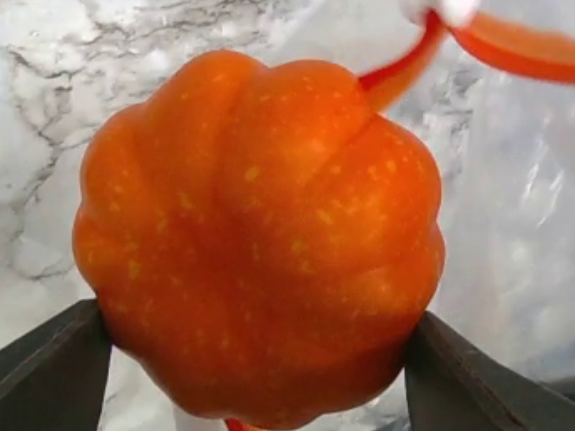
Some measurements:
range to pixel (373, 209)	5 inches
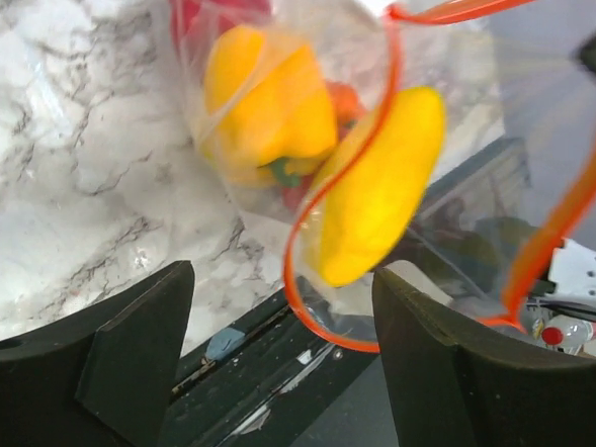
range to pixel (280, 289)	15 inches
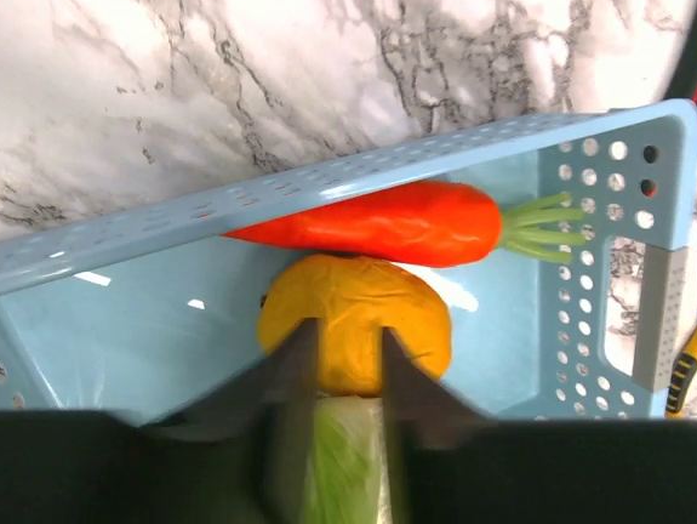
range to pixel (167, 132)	8 inches
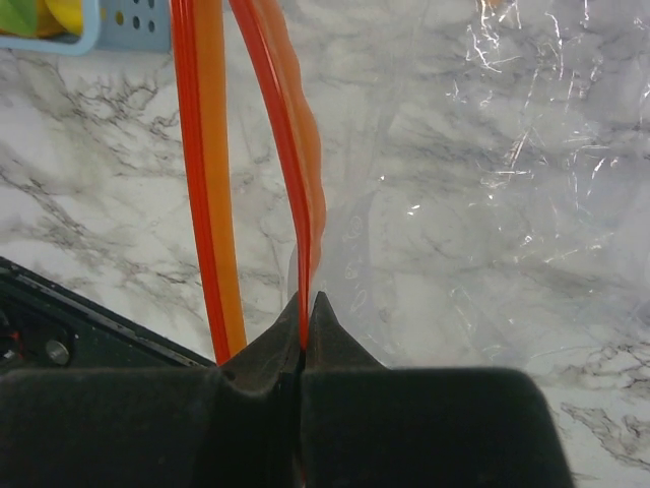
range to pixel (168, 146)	12 inches
